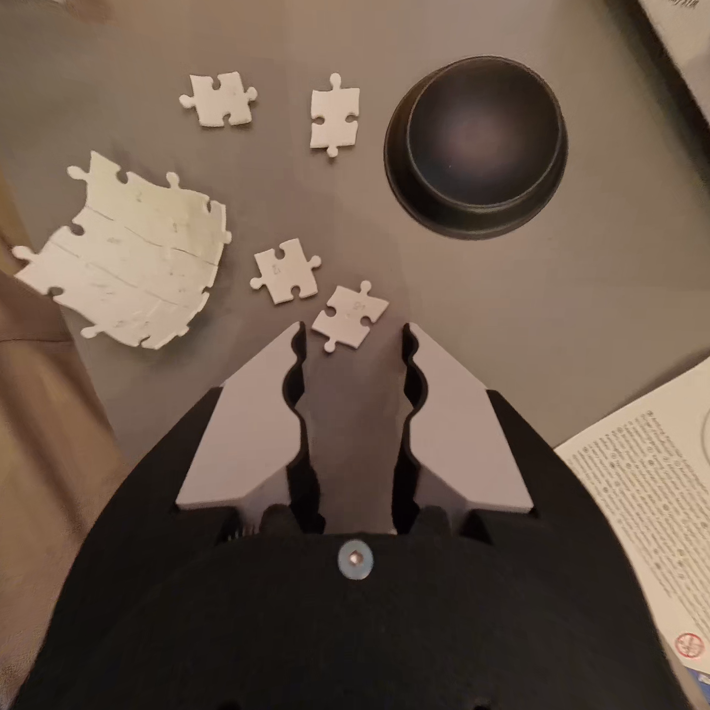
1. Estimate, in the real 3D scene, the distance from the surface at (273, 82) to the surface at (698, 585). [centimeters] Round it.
About 33 centimeters.
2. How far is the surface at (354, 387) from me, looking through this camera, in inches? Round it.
About 6 inches.
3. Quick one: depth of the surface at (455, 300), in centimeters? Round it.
About 15 centimeters.
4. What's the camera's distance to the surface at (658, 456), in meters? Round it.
About 0.15 meters.
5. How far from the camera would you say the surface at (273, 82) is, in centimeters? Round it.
About 16 centimeters.
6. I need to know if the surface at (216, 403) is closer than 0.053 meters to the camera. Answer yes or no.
No.
